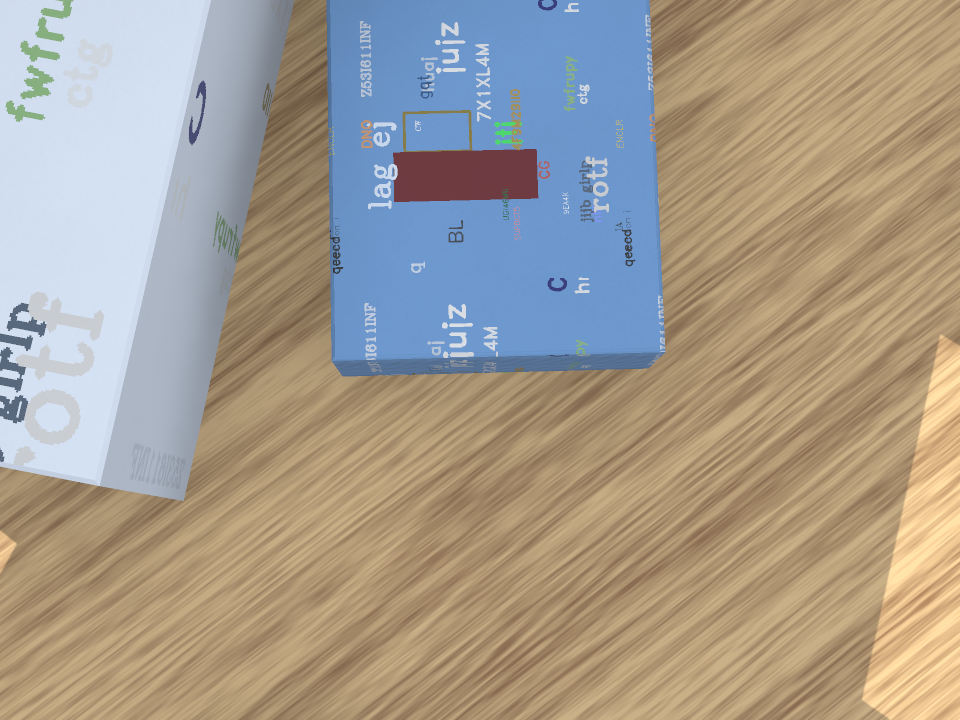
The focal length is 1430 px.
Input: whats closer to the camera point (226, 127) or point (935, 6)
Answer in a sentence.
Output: Point (226, 127) and point (935, 6) differ in depth, and the closer of them is point (226, 127).
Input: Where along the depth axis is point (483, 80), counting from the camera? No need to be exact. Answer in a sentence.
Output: The camera is separated from point (483, 80) by 29 centimeters.
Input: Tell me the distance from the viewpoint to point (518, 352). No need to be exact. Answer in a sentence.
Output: The camera sees point (518, 352) at a depth of 28 centimeters.
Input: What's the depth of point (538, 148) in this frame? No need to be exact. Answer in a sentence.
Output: In this image, the depth of point (538, 148) is roughly 29 centimeters.
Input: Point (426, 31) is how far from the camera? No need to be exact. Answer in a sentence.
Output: By my estimate, point (426, 31) is 29 centimeters from the camera.
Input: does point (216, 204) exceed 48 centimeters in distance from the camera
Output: No.
